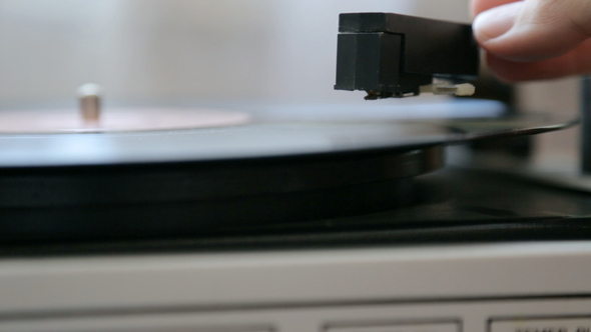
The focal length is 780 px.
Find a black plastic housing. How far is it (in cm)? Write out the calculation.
Position in the image: (402, 53)
Edges: (338, 54), (478, 51)
Size in pixels = √((478 − 338)² + (54 − 51)²) = 140 px
Physical size ≈ 3.6 cm
Distance from the camera = focal length × physical size ÷ size in pixels = 780 × 3.6 ÷ 140 = 20.1 cm
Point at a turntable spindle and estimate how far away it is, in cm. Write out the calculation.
Position in the image: (90, 102)
Edges: (89, 83), (91, 123)
Size in pixels = √((91 − 89)² + (123 − 83)²) = 40 px
Physical size ≈ 1.5 cm
Distance from the camera = focal length × physical size ÷ size in pixels = 780 × 1.5 ÷ 40 = 29.2 cm
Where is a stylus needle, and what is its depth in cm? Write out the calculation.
Position in the image: (449, 89)
Edges: (421, 88), (475, 90)
Size in pixels = √((475 − 421)² + (90 − 88)²) = 54 px
Physical size ≈ 1.5 cm
Distance from the camera = focal length × physical size ÷ size in pixels = 780 × 1.5 ÷ 54 = 21.7 cm
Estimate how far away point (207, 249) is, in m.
0.187
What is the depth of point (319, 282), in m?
0.182
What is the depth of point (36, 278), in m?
0.178
